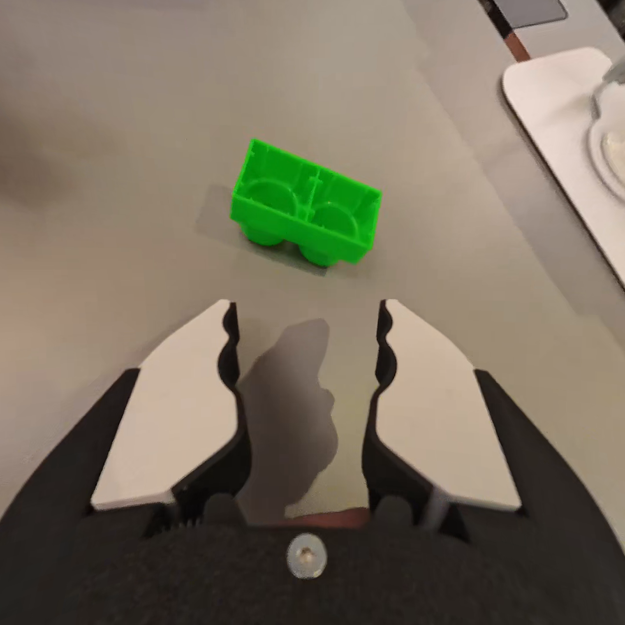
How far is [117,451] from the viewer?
0.067m

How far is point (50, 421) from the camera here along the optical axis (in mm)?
128

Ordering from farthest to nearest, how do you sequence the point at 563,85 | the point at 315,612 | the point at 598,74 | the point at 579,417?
the point at 598,74
the point at 563,85
the point at 579,417
the point at 315,612

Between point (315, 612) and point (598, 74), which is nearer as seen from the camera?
point (315, 612)

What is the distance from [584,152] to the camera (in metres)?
0.281

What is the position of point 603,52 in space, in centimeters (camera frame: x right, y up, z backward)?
(28.8, 25.6, -34.2)

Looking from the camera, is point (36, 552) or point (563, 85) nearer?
point (36, 552)

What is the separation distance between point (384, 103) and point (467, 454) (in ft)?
0.782

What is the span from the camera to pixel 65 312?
0.461 ft

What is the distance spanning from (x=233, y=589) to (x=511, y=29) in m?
0.432

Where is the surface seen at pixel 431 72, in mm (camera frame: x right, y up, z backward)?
(89, 178, -256)

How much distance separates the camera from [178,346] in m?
0.097

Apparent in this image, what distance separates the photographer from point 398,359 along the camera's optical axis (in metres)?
0.093

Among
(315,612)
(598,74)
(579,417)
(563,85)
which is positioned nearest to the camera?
(315,612)

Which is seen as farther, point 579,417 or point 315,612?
point 579,417

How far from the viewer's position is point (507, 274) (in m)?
0.224

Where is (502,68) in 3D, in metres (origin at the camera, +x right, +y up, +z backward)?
(0.156, 0.200, -0.284)

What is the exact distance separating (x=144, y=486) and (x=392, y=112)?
0.256 meters

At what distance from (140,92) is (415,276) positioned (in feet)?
0.594

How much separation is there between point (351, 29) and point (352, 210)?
0.165 meters

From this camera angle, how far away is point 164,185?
170 millimetres

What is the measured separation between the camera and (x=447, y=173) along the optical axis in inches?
9.16

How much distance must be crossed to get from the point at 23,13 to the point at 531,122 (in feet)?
1.090
